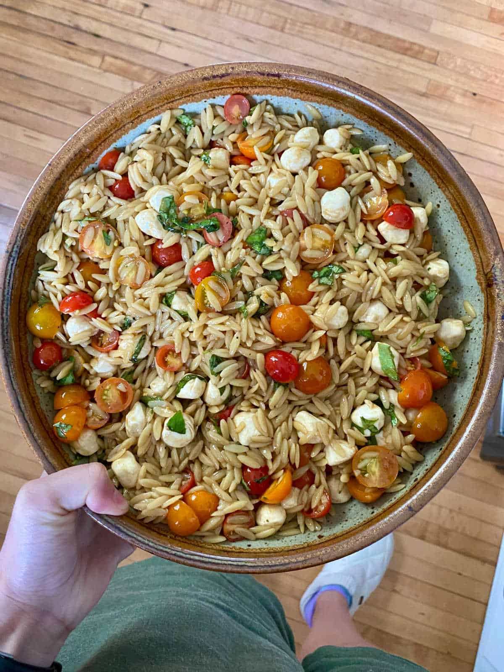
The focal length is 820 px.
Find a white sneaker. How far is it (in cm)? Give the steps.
Position in the image: (351, 576)
Endpoints: (300, 610), (393, 548)
Size in pixels = sqrt((393 - 300)^2 + (610 - 548)^2) = 112 px
Physical size ≈ 19.0 cm
Depth = focal length * physical size / size in pixels = 820 * 19.0 / 112 = 139.1 cm
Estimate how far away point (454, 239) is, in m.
1.028
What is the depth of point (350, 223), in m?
1.032
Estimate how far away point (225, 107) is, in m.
1.044
